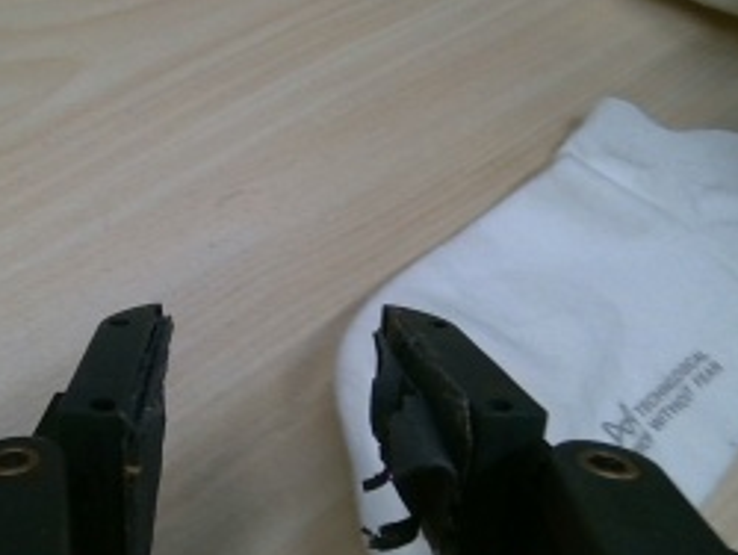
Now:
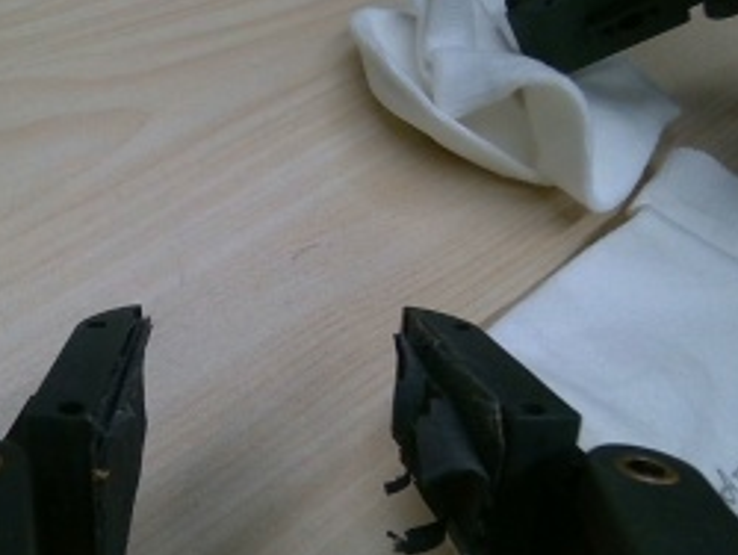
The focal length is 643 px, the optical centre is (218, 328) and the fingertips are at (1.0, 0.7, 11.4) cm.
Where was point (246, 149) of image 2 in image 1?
[176, 99]
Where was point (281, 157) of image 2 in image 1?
[211, 107]
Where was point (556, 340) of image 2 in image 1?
[471, 282]
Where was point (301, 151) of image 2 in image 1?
[231, 101]
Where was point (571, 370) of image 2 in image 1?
[481, 309]
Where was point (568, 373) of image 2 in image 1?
[478, 312]
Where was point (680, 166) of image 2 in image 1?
[604, 117]
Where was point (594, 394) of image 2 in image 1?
[502, 331]
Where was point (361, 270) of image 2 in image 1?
[286, 216]
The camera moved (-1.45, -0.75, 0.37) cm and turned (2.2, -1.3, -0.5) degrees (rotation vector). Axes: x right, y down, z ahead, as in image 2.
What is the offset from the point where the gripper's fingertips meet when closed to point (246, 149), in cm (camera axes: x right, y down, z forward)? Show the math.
Same point in image 1: (176, 99)
Lens distortion: small
Without the rotation = (176, 99) rotated by (-2.2, 1.3, 0.5) degrees = (193, 126)
Parallax in x = 193 - 246 = -53 px
Pixels from centre = 193 - 218 = -25 px
Depth = (focal length * move right - pixels from centre * move ahead) / parallax = (643 * (-1.45) - (-25) * 0.37) / (-53) = (-932.35 - (-9.25)) / (-53) = -923.1 / (-53) = 17.4 cm
Right of the camera = (x - centre x) * depth / focal length = (246 - 218) * 17.4 / 643 = 0.8 cm
Down from the camera = (y - centre y) * depth / focal length = (149 - 328) * 17.4 / 643 = -4.8 cm
Offset = (right, down, depth) - fingertips = (0.8, -4.8, 17.4) - (1.0, 0.7, 11.4) = (-0.2, -5.5, 6.0) cm
Is that point where the fingertips would close? no
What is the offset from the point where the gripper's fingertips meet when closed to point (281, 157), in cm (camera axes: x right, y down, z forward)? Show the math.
Same point in image 1: (211, 107)
Lens distortion: small
Without the rotation = (211, 107) rotated by (-2.2, 1.3, 0.5) degrees = (227, 134)
Parallax in x = 227 - 281 = -54 px
Pixels from centre = 227 - 218 = 9 px
Depth = (focal length * move right - pixels from centre * move ahead) / parallax = (643 * (-1.45) - 9 * 0.37) / (-54) = (-932.35 - 3.33) / (-54) = -935.68 / (-54) = 17.3 cm
Right of the camera = (x - centre x) * depth / focal length = (281 - 218) * 17.3 / 643 = 1.7 cm
Down from the camera = (y - centre y) * depth / focal length = (157 - 328) * 17.3 / 643 = -4.6 cm
Offset = (right, down, depth) - fingertips = (1.7, -4.6, 17.3) - (1.0, 0.7, 11.4) = (0.7, -5.3, 5.9) cm
Is that point where the fingertips would close? no
